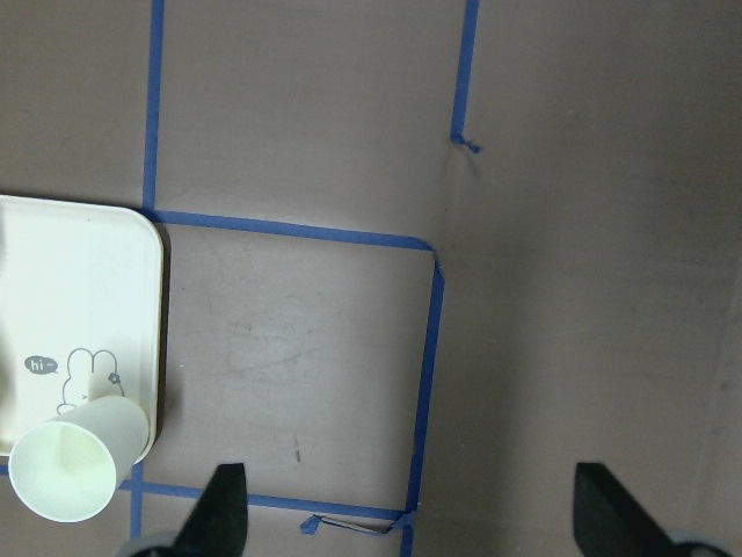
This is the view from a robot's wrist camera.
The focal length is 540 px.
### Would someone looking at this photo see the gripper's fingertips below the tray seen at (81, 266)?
yes

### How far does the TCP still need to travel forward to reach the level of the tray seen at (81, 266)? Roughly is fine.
approximately 29 centimetres

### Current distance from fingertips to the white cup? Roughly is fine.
approximately 39 centimetres

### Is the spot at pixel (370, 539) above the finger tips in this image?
no

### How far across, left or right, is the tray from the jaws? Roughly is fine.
left: 26 centimetres

